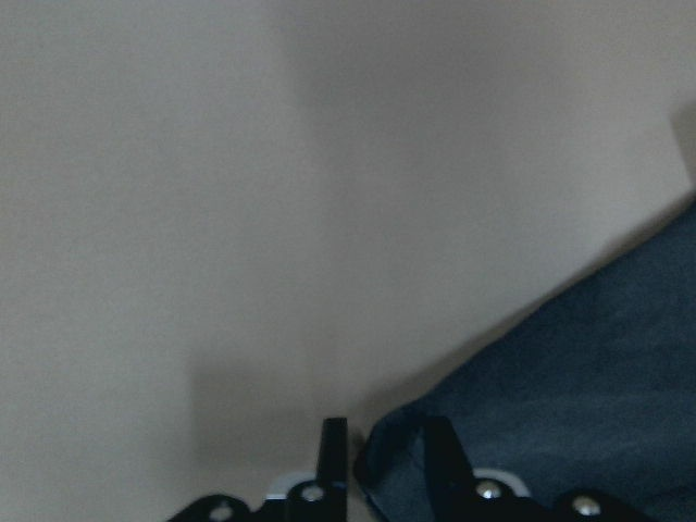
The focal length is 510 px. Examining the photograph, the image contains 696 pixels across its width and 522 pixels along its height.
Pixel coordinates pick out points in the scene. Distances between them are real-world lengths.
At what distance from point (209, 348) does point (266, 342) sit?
0.02m

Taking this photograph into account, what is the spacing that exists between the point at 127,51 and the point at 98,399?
10.3cm

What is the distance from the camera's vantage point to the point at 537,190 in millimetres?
183

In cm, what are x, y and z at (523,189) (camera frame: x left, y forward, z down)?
(-6.3, 18.2, -2.7)

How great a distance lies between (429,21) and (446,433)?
0.443 feet

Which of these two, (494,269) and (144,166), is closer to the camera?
(144,166)

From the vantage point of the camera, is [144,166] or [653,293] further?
[653,293]

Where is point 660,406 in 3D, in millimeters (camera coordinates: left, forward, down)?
(-114, 185, 52)

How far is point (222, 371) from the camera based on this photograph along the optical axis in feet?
0.51

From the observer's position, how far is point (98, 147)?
148mm

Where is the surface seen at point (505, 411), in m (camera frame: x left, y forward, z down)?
(-0.055, 0.176, 0.052)

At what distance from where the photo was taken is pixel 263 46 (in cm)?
15.9

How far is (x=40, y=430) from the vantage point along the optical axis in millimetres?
145

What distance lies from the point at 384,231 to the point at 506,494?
88 mm

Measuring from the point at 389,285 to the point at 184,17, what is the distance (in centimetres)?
10.4

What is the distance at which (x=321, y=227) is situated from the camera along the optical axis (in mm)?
163

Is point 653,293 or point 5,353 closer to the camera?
point 5,353

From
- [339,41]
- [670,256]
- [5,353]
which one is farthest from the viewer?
[670,256]

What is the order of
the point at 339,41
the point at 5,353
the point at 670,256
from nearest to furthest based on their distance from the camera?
the point at 5,353
the point at 339,41
the point at 670,256

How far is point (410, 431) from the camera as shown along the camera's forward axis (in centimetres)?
16.6

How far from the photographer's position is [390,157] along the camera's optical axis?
17.0 cm

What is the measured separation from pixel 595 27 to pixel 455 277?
0.370ft

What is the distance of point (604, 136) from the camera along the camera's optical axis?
0.625 feet
